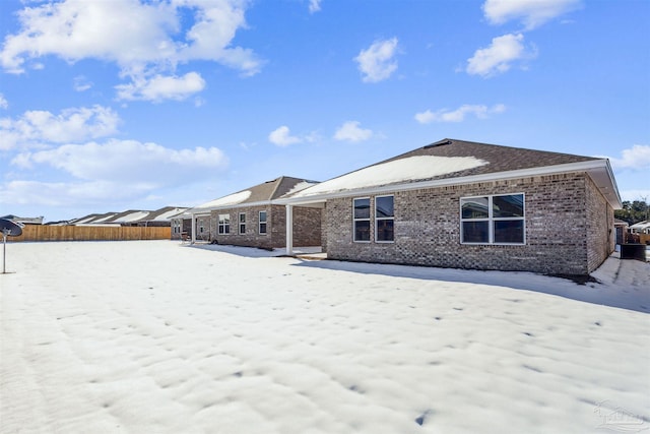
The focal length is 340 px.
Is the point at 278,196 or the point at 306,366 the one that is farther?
the point at 278,196

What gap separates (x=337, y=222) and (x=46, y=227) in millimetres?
33494

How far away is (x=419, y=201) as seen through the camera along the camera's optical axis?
11.5 meters

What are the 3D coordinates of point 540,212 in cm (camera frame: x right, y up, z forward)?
(576, 11, 906)

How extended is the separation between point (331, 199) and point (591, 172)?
28.6ft

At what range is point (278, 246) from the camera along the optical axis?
2045 centimetres

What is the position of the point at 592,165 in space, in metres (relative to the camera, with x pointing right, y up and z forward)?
(6.44, 1.25, 8.16)

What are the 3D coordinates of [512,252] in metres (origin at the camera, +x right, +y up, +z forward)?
(5.26, -1.00, 9.54)

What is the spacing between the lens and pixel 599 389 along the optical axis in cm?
307

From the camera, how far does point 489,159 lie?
11.1 m

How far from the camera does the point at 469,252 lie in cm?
1035

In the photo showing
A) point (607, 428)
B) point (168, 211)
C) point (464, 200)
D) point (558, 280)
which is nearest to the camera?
point (607, 428)

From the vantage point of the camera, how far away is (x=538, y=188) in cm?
914

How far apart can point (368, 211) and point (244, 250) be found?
373 inches

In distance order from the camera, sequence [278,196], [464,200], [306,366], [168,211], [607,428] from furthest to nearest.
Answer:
[168,211] → [278,196] → [464,200] → [306,366] → [607,428]

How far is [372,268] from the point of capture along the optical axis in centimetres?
1120

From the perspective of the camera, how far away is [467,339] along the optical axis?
4320 mm

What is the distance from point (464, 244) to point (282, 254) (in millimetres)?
9611

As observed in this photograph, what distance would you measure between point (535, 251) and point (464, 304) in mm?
4400

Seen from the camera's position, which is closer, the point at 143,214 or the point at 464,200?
the point at 464,200

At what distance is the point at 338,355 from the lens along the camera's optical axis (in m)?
3.88

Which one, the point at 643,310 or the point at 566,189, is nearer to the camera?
the point at 643,310

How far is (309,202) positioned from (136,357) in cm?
1268
